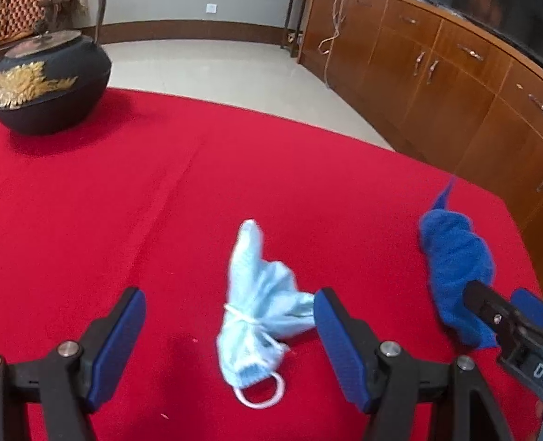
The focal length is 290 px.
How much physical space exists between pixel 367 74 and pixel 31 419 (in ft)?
5.621

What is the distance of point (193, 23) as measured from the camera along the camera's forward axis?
1894 millimetres

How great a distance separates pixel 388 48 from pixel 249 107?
798 mm

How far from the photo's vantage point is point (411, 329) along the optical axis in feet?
0.557

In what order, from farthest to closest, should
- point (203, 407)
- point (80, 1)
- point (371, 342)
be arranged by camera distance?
1. point (80, 1)
2. point (203, 407)
3. point (371, 342)

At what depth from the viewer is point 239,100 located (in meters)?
1.354

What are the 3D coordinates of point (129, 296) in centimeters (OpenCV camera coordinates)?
(-5.3, 2.9, 9.5)

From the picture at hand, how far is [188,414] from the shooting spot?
0.110m

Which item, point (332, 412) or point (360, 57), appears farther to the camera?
point (360, 57)

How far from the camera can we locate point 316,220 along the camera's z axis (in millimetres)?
218

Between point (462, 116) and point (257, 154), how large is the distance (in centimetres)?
109.9

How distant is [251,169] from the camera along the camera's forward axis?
0.792ft

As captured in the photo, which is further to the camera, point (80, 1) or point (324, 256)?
point (80, 1)

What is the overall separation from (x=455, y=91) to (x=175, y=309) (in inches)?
49.89

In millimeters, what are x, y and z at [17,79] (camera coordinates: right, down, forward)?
(-213, -125, 149)

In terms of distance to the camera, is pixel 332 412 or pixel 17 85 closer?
pixel 332 412

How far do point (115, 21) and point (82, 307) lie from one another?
2.479 meters

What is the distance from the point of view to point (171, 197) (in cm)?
19.9

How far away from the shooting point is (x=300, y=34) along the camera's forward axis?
6.238 ft

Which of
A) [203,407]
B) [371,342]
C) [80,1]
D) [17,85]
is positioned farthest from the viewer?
[80,1]

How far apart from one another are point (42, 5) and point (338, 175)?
6.603ft

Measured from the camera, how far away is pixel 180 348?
0.132 meters

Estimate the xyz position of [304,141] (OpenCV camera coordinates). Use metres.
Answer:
(0.037, -0.083, 0.294)
